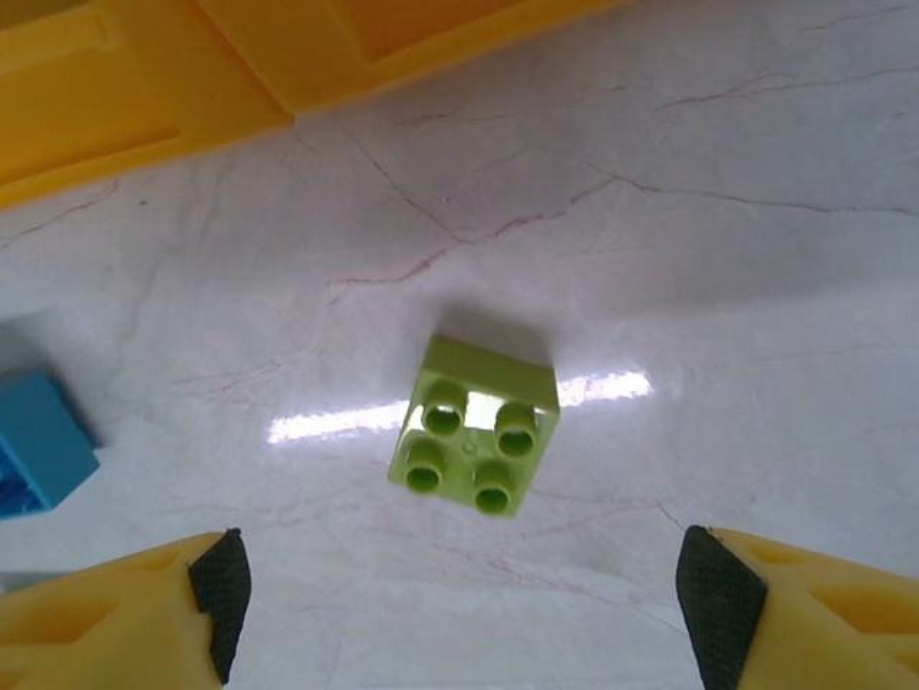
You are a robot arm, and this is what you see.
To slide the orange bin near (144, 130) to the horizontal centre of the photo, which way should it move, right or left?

right

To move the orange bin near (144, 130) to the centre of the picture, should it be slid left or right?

right

